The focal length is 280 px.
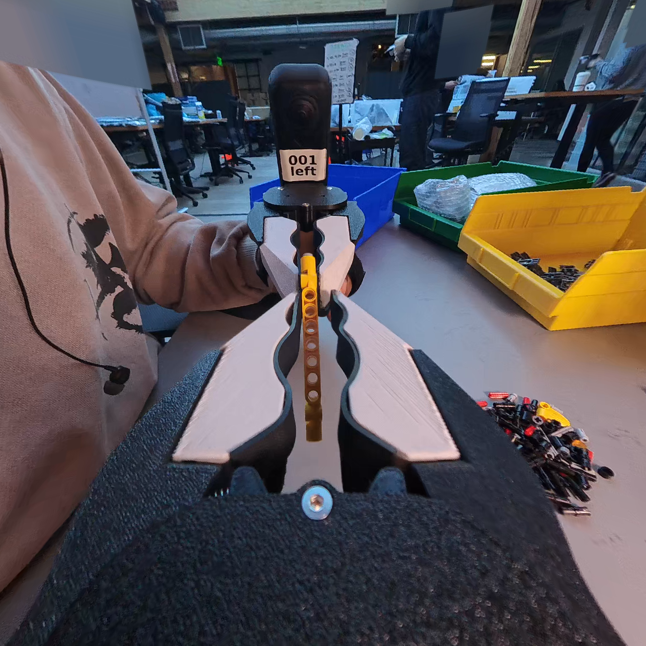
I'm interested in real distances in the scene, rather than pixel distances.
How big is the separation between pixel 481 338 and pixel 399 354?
274mm

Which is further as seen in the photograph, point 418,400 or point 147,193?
point 147,193

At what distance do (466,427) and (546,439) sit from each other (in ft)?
0.674

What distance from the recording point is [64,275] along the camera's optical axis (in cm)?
19.2

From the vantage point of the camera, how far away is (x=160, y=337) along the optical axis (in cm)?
44.0

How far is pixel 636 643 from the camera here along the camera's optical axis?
5.43 inches

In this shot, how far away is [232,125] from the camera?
421.5 cm

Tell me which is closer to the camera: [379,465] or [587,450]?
[379,465]

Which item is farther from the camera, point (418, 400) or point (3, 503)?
point (3, 503)

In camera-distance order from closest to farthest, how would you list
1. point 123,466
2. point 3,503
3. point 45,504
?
point 123,466
point 3,503
point 45,504

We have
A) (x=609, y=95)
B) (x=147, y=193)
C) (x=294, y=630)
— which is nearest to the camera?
(x=294, y=630)

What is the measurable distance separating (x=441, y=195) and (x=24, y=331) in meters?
0.529

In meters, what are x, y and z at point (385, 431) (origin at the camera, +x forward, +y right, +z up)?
(0.069, 0.016, -0.027)

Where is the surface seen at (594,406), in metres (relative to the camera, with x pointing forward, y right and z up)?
(0.243, 0.236, -0.073)

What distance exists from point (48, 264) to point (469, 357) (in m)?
0.362

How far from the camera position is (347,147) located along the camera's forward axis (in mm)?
2440

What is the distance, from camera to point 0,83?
0.615ft

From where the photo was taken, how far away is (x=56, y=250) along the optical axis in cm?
18.9

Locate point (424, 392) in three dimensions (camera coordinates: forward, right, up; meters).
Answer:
(0.080, 0.029, -0.020)

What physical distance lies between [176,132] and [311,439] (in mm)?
4056

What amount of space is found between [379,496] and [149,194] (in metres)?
0.404

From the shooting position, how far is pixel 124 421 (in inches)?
8.75

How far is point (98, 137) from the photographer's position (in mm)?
280
